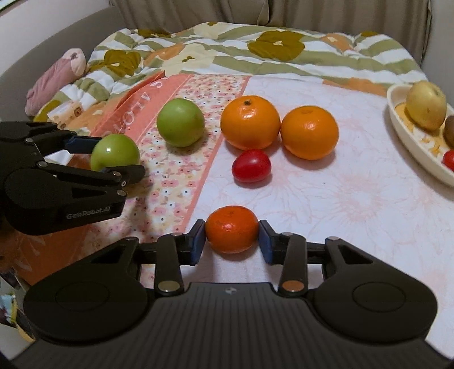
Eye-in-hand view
Query: camera to the pale floral sheet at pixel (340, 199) distance pls
Give it in inches. A rough figure will do. Reply in plain English.
Result: That's 7 inches.
Query: Need to know the nearer one: the small tangerine or the red tomato. Reply in plain English.
Result: The small tangerine is the nearer one.
Query: 0.76 inches of clearance, enough for the red tomato? Reply YES or NO.
Result: NO
